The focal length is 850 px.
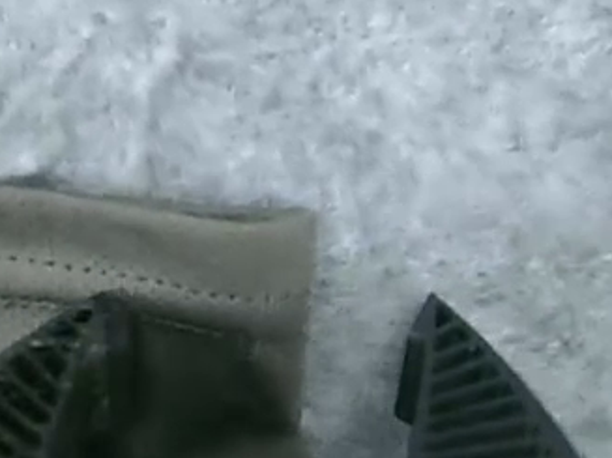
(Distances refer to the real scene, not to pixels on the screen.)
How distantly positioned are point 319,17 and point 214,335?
0.158ft

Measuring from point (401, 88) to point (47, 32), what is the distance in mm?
51

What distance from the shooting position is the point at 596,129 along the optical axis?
0.129m

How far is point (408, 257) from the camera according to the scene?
0.430 ft

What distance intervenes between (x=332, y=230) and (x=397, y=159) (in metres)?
0.014

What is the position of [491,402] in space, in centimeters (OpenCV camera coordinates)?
(2.2, 2.1, 10.8)

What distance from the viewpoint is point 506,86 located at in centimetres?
12.6

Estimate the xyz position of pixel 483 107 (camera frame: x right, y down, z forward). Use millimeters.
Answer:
(25, -17, 126)

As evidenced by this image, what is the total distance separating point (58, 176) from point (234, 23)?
0.111 ft

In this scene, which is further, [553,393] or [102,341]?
[553,393]

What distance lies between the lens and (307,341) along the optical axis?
13.1cm

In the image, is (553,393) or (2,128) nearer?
(2,128)

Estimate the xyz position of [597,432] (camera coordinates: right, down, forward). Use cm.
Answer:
(4.5, 3.2, 14.3)

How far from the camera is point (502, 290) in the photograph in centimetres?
13.4

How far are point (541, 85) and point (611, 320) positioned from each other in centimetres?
3.8

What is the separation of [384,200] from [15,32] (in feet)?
0.193

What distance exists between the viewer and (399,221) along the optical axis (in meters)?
0.129

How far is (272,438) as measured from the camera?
0.132m

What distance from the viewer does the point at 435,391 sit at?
11.1 cm

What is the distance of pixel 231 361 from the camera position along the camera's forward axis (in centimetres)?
12.7
